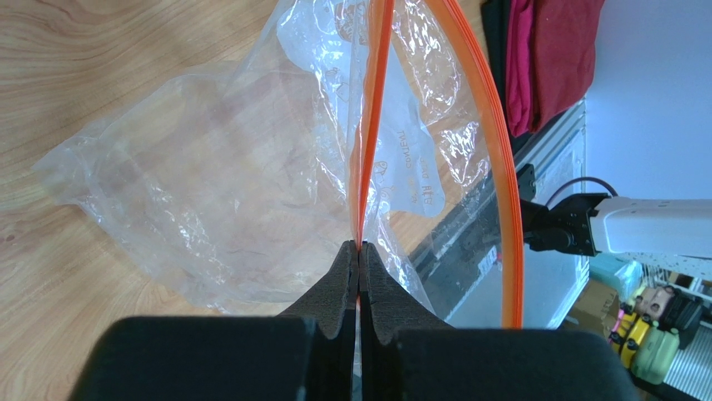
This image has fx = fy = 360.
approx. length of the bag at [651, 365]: 1.5 ft
